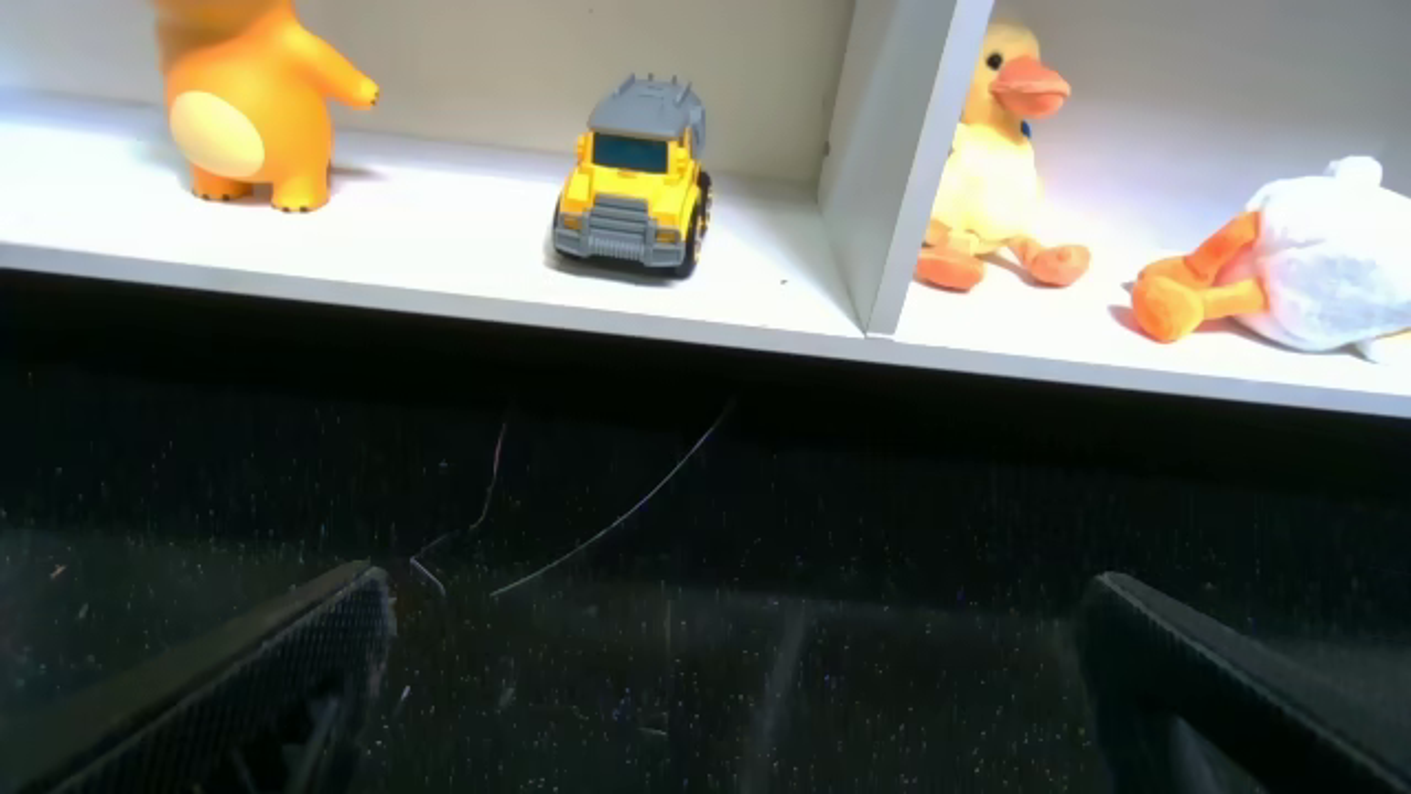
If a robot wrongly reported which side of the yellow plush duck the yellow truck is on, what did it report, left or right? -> right
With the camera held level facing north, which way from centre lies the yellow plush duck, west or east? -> east
